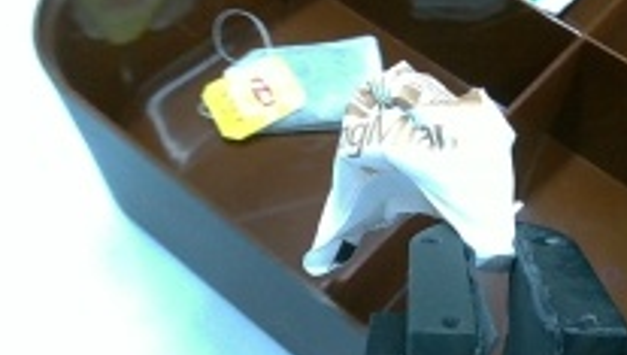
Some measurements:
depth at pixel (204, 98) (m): 0.252
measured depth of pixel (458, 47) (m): 0.249
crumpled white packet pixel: (425, 162)
